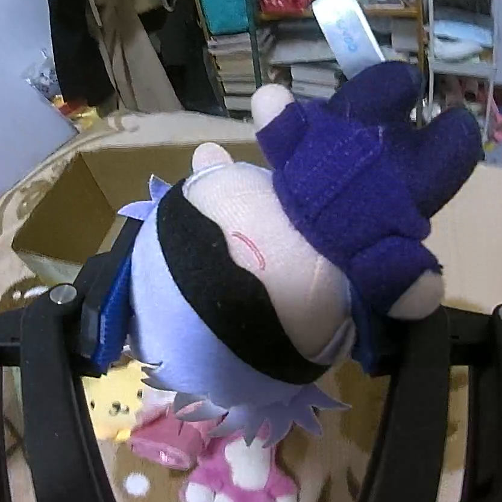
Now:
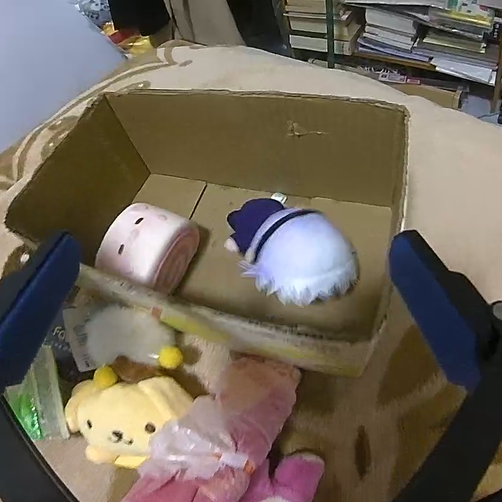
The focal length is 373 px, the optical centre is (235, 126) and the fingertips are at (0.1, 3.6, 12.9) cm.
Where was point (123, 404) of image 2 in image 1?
[120, 378]
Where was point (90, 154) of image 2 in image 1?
[70, 201]
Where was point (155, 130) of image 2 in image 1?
[120, 180]
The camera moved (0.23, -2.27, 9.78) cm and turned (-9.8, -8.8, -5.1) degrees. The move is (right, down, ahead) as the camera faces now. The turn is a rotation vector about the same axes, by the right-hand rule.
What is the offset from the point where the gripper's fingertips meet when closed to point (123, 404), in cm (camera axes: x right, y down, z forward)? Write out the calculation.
Match in image 1: (120, 378)
Lens distortion: too large to triangulate
Depth by eye ≈ 17.3 cm
Right of the camera ≈ -6.8 cm
Down from the camera ≈ 17.0 cm
Offset = (right, down, depth) - fingertips = (-6.8, 17.0, 17.3) - (0.1, 3.6, 12.9) = (-6.9, 13.4, 4.4) cm
Between the fingers? no
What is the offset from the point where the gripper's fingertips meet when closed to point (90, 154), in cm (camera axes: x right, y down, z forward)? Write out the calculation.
Match in image 1: (70, 201)
Lens distortion: too large to triangulate
Depth by eye ≈ 29.7 cm
Right of the camera ≈ -12.2 cm
Down from the camera ≈ 2.4 cm
Offset = (right, down, depth) - fingertips = (-12.2, 2.4, 29.7) - (0.1, 3.6, 12.9) = (-12.3, -1.2, 16.8) cm
Between the fingers? no
